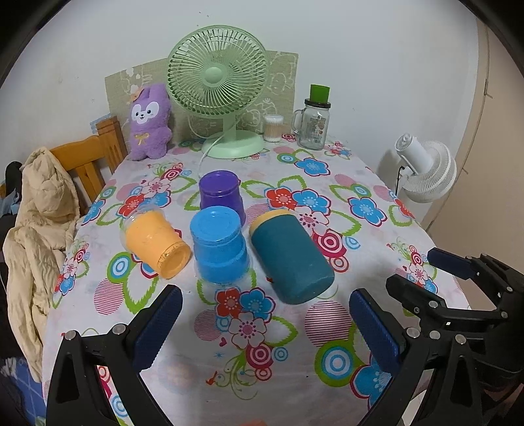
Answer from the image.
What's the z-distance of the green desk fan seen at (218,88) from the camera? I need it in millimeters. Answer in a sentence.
The estimated depth of the green desk fan seen at (218,88) from the camera is 315 mm.

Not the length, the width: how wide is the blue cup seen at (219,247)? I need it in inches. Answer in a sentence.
The real-world width of the blue cup seen at (219,247) is close to 2.2 in.

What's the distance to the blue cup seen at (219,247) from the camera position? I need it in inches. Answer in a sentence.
The range from the camera to the blue cup seen at (219,247) is 7.6 in.

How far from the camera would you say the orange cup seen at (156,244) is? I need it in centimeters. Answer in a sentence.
The orange cup seen at (156,244) lies at roughly 21.2 cm from the camera.

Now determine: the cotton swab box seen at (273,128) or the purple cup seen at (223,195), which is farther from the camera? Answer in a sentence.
Comparing the purple cup seen at (223,195) and the cotton swab box seen at (273,128), the more distant object is the cotton swab box.

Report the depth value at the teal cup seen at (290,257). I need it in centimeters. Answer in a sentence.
The z-distance from the camera to the teal cup seen at (290,257) is 20.6 cm.

